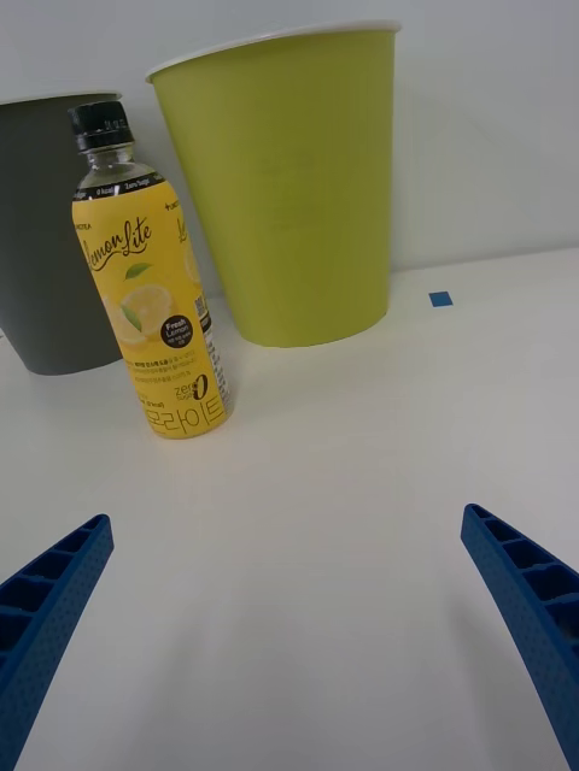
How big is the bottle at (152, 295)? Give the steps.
Real span ≈ 20.5 cm
Edge pixels: (93, 104), (195, 434)
Span in the image = sqrt((195 - 93)^2 + (434 - 104)^2) = 345 px
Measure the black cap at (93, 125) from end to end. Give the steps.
Real span ≈ 2.9 cm
Edge pixels: (73, 130), (126, 119)
Span in the image = sqrt((126 - 73)^2 + (130 - 119)^2) = 54 px
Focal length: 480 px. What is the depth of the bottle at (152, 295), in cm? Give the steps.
Depth = focal length * real span / span in the image = 480 * 20.5 / 345 = 28.5 cm
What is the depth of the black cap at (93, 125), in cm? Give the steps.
Depth = focal length * real span / span in the image = 480 * 2.9 / 54 = 25.8 cm
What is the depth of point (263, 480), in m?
0.28
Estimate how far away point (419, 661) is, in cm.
17.7
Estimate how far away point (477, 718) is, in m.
0.16
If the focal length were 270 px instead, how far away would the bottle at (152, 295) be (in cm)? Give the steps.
Depth = focal length * real span / span in the image = 270 * 20.5 / 345 = 16.0 cm
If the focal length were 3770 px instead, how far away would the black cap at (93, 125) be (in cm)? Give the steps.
Depth = focal length * real span / span in the image = 3770 * 2.9 / 54 = 202.5 cm
